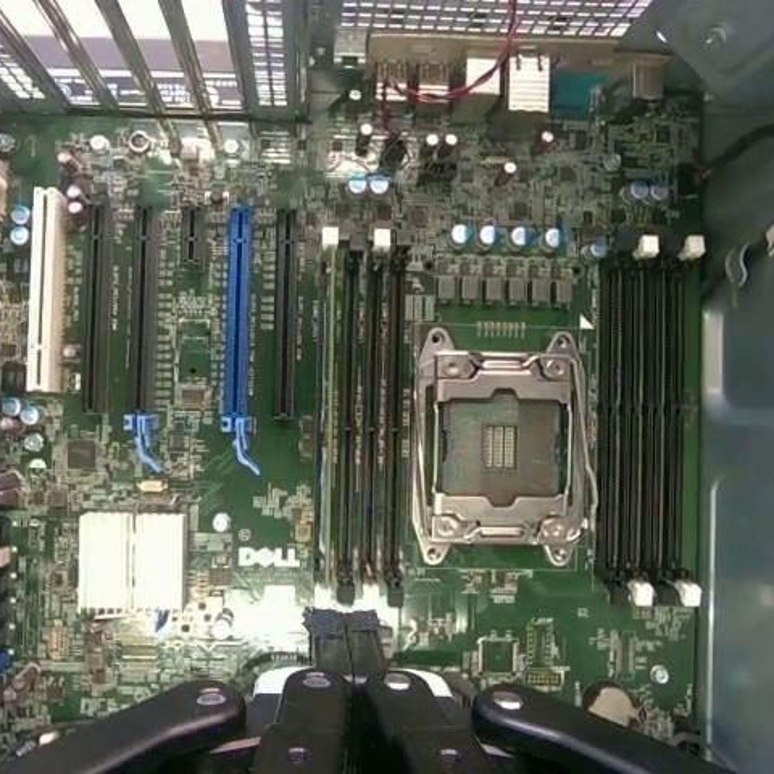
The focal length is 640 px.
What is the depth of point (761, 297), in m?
0.26
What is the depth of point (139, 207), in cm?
27.5
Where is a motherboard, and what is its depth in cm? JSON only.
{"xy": [336, 362], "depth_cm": 28.2}
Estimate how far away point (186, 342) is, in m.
0.28
